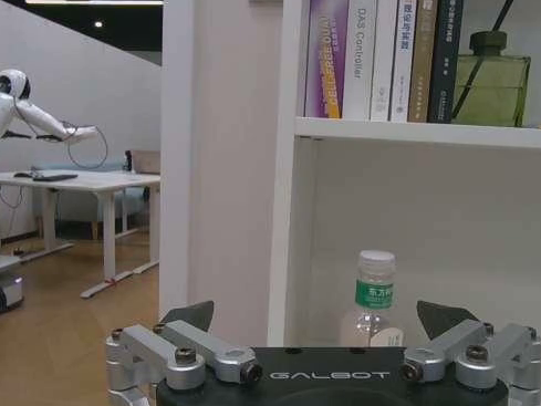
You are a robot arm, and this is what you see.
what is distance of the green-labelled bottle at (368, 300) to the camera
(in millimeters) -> Approximately 465mm.
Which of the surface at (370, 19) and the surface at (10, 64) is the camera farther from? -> The surface at (10, 64).
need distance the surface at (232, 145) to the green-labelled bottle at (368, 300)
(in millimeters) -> Approximately 359mm.
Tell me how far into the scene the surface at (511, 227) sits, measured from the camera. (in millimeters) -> Approximately 630mm.
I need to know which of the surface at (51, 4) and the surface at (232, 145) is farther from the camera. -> The surface at (51, 4).
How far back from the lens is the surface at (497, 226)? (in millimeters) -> Approximately 634mm.
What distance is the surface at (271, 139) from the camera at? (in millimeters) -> Approximately 698mm.
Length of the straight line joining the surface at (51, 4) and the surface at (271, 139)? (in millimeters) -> Approximately 6908mm.
